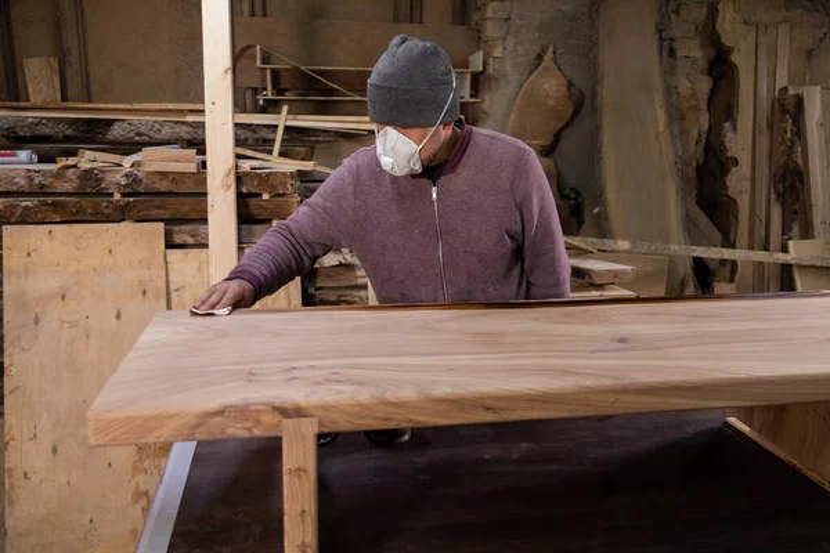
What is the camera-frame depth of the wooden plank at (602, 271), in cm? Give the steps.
Edge pixels: (571, 268), (634, 276)
True size parallel to the image plane ≈ 34.3 cm
Size in pixels = √((634 - 571)² + (276 - 268)²) = 64 px
Focal length ≈ 690 px
Depth = focal length · true size / size in pixels = 690 · 34.3 / 64 = 369.8 cm
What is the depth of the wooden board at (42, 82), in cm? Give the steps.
Edge pixels: (42, 56), (42, 103)
True size parallel to the image plane ≈ 32.7 cm
Size in pixels = 103 - 56 = 47 px
Depth = focal length · true size / size in pixels = 690 · 32.7 / 47 = 480.1 cm
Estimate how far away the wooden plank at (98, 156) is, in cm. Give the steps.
Edge pixels: (77, 154), (123, 160)
True size parallel to the image plane ≈ 22.5 cm
Size in pixels = √((123 - 77)² + (160 - 154)²) = 46 px
Depth = focal length · true size / size in pixels = 690 · 22.5 / 46 = 337.5 cm
